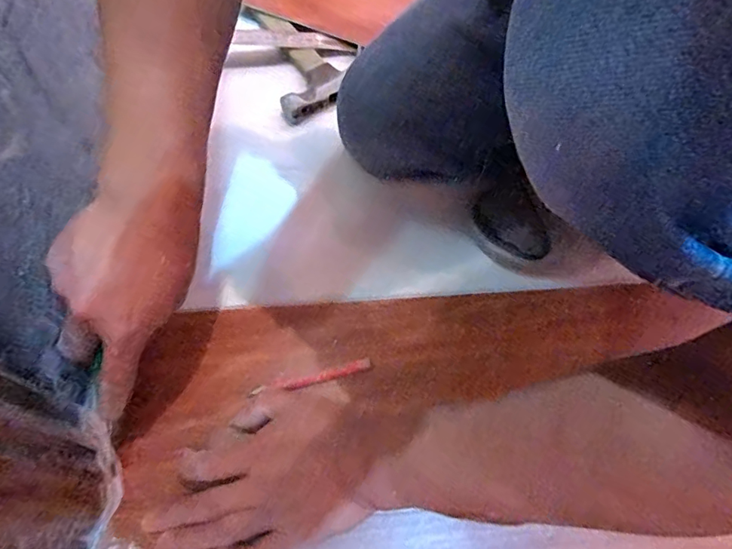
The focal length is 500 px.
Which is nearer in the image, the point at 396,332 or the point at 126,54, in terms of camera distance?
the point at 126,54

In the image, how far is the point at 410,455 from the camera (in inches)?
13.91

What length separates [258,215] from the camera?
1.688ft

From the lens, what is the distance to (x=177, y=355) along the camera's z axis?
0.443 m

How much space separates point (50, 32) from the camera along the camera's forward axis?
396 millimetres

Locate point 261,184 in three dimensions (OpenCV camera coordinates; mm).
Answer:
(-111, -96, 535)

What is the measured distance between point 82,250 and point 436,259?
0.306 meters

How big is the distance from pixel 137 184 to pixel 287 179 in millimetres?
234

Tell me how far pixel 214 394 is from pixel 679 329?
40.1cm

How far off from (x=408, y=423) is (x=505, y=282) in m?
0.185

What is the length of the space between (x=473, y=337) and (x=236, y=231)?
9.98 inches

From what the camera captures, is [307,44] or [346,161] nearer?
[346,161]

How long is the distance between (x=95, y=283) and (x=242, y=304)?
0.527ft

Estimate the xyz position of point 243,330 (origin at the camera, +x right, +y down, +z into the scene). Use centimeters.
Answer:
(-11.0, 5.1, 45.3)

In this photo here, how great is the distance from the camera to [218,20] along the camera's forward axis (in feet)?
1.036

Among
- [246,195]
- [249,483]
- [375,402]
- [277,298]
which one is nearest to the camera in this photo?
[249,483]

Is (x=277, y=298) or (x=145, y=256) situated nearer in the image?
(x=145, y=256)

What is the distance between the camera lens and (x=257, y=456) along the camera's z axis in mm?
373

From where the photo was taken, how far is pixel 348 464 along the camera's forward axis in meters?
0.363

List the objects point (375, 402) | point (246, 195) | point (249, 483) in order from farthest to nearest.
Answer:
point (246, 195) > point (375, 402) > point (249, 483)

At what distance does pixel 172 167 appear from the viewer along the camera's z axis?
0.318 metres

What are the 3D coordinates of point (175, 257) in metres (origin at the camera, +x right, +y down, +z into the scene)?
(-0.127, -0.011, 0.334)

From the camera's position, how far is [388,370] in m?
0.438
